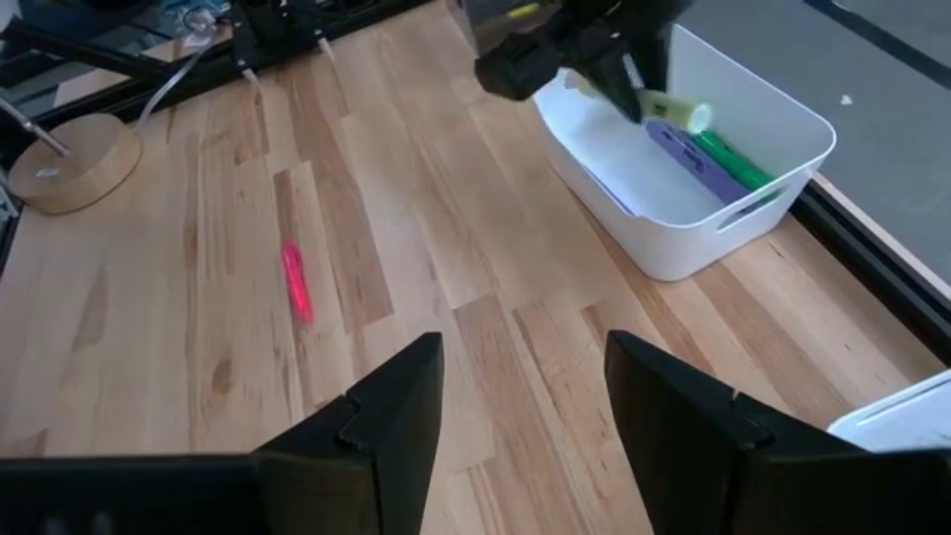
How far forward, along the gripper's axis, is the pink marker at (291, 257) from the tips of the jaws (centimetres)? around 32.2 cm
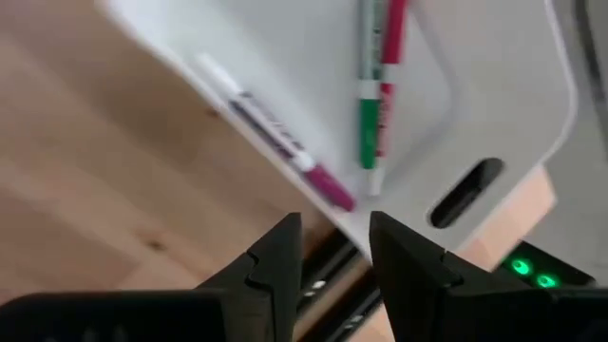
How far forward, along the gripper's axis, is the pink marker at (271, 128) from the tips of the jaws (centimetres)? around 8.8 cm
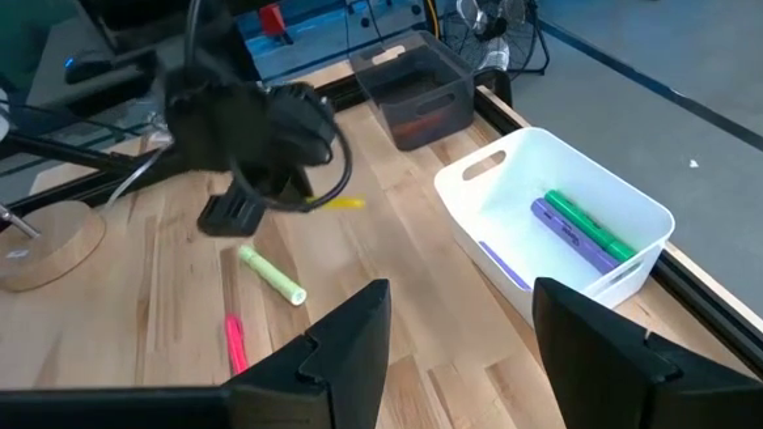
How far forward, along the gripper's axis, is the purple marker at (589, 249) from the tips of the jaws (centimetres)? around 28.2 cm
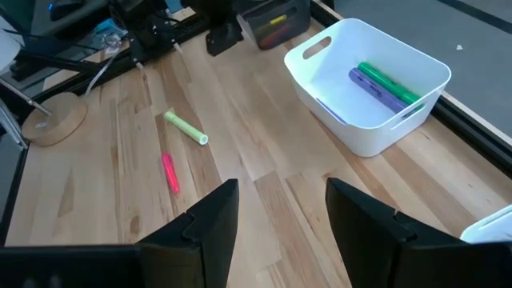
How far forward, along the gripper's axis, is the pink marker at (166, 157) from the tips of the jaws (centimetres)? around 32.5 cm
